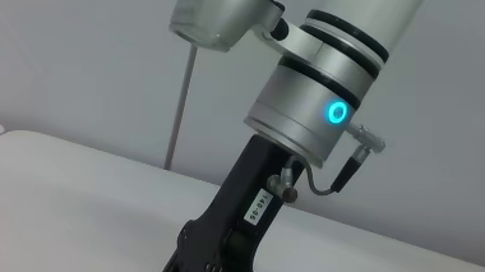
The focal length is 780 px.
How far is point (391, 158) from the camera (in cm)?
77.6
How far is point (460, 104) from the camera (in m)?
0.756
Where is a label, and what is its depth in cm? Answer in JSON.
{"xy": [258, 207], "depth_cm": 45.9}
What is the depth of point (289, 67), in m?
0.468
